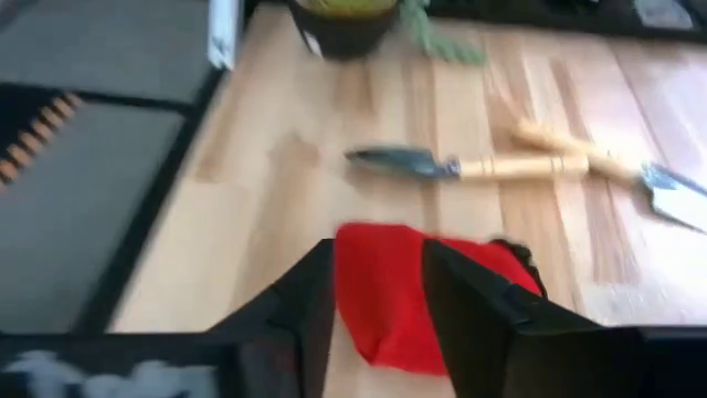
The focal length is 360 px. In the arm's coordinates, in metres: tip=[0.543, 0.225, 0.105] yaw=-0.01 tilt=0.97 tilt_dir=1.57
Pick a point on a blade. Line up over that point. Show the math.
Blade: at (678, 195)
Going straight down, the gripper lands at: (376, 316)
Offset right in the picture ≈ 0.229 m
Offset up in the picture ≈ 0.104 m
Picture right, in the arm's axes = (cos(yaw), sin(yaw)) = (cos(-0.01), sin(-0.01)) = (1.000, -0.010)
Picture up, in the arm's axes = (-sin(yaw), cos(yaw)) = (0.010, 1.000)
Move = offset right × picture right + offset up × picture up = 0.229 × (1.000, -0.010) + 0.104 × (0.010, 1.000) = (0.230, 0.102) m
New position = tip + move = (0.543, 0.225) + (0.230, 0.102) = (0.773, 0.327) m
Length of the move = √(0.230² + 0.102²) = 0.252 m
Lined up to begin with (within 0.02 m)? 0.252 ≥ 0.02, so no
